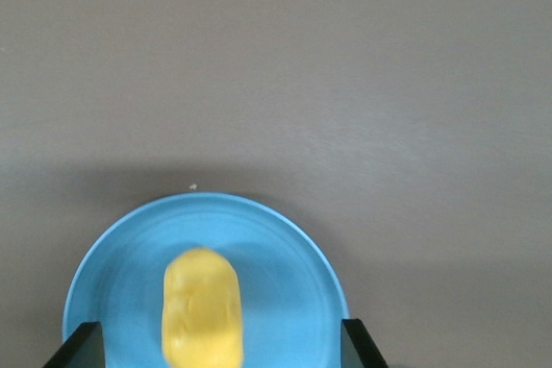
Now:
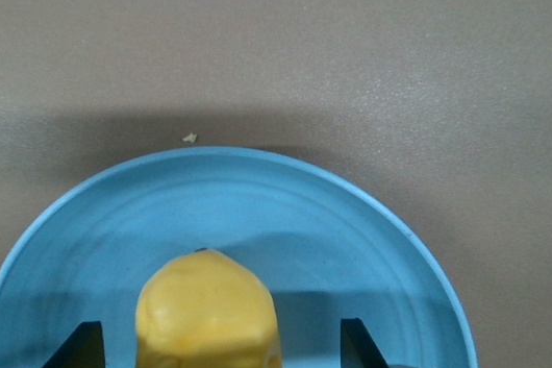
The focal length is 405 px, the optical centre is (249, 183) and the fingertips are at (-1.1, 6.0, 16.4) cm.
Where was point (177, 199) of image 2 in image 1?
[185, 221]
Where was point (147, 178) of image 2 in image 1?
[167, 209]
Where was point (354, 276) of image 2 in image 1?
[284, 265]
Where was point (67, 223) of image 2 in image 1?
[121, 233]
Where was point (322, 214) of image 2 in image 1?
[267, 232]
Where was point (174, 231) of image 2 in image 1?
[183, 239]
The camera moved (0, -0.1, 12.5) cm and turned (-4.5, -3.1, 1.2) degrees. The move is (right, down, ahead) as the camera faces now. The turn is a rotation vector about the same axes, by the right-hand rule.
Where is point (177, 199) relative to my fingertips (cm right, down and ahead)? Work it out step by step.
Match in image 1: (185, 221)
Lens distortion: small
Without the rotation = (185, 221) rotated by (4.5, 3.1, -1.2) degrees = (208, 190)
Disparity in x = 208 - 177 = 31 px
Pixels from centre = 208 - 249 = -41 px
Depth = (focal length * move right - pixels from centre * move ahead) / disparity = (405 * 0 - (-41) * 12.5) / 31 = (0 - (-512.5)) / 31 = 512.5 / 31 = 16.5 cm
Right of the camera = (x - centre x) * depth / focal length = (177 - 249) * 16.5 / 405 = -2.9 cm
Down from the camera = (y - centre y) * depth / focal length = (199 - 183) * 16.5 / 405 = 0.7 cm
Offset = (right, down, depth) - fingertips = (-2.9, 0.7, 16.5) - (-1.1, 6.0, 16.4) = (-1.8, -5.3, 0.1) cm
Is that point where the fingertips would close? no
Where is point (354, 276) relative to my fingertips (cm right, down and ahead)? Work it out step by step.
Match in image 1: (284, 265)
Lens distortion: small
Without the rotation = (284, 265) rotated by (4.5, 3.1, -1.2) degrees = (307, 232)
Disparity in x = 307 - 354 = -47 px
Pixels from centre = 307 - 249 = 58 px
Depth = (focal length * move right - pixels from centre * move ahead) / disparity = (405 * 0 - 58 * 12.5) / (-47) = (0 - 725) / (-47) = -725 / (-47) = 15.4 cm
Right of the camera = (x - centre x) * depth / focal length = (354 - 249) * 15.4 / 405 = 4.0 cm
Down from the camera = (y - centre y) * depth / focal length = (276 - 183) * 15.4 / 405 = 3.5 cm
Offset = (right, down, depth) - fingertips = (4.0, 3.5, 15.4) - (-1.1, 6.0, 16.4) = (5.1, -2.5, -1.0) cm
Is that point where the fingertips would close? no
